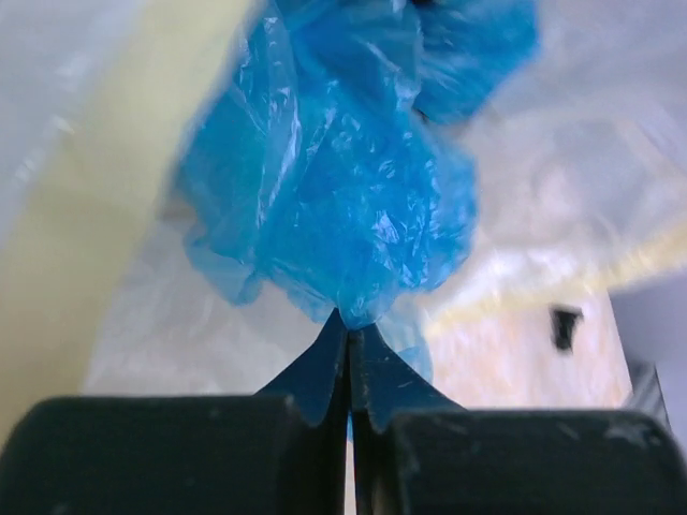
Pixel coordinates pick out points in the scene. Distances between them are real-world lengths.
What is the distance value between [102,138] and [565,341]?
408 millimetres

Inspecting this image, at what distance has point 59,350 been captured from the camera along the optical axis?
0.601 ft

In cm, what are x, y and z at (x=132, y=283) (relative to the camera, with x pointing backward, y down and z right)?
(-20.4, 1.1, -9.2)

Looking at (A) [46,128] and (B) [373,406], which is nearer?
(B) [373,406]

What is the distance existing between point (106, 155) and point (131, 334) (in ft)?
0.258

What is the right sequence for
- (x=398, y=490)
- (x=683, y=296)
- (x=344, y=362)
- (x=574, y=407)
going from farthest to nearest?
(x=683, y=296)
(x=574, y=407)
(x=344, y=362)
(x=398, y=490)

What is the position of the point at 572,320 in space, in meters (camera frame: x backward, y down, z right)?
(-0.429, 0.059, 0.215)

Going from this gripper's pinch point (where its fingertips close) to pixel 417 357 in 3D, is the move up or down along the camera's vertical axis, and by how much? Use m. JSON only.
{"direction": "down", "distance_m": 0.047}

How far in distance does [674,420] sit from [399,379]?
0.662m

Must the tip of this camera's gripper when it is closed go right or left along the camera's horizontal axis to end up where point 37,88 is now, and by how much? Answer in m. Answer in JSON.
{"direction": "left", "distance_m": 0.128}

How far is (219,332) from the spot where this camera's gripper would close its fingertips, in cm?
10.1

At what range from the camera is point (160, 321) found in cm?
20.9

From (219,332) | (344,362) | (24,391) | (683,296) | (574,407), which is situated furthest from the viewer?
(683,296)

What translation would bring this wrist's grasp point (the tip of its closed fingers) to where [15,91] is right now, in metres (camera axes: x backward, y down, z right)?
(-0.036, -0.085, -0.133)

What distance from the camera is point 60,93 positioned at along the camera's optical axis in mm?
195

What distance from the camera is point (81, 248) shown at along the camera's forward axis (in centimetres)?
19.2

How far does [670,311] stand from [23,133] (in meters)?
0.636

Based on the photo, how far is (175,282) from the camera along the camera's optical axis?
21.5cm

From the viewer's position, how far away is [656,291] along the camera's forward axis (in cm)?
54.2

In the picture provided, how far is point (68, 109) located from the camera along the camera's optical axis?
195mm

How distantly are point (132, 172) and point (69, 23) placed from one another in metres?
0.067

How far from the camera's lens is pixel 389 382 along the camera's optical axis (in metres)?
0.087

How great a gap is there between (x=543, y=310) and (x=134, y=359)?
353 millimetres

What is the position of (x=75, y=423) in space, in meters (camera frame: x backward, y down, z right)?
(-0.033, 0.012, -0.019)

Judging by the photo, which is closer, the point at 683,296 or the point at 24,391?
the point at 24,391

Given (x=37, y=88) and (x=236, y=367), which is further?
(x=236, y=367)

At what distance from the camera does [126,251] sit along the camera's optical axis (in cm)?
20.4
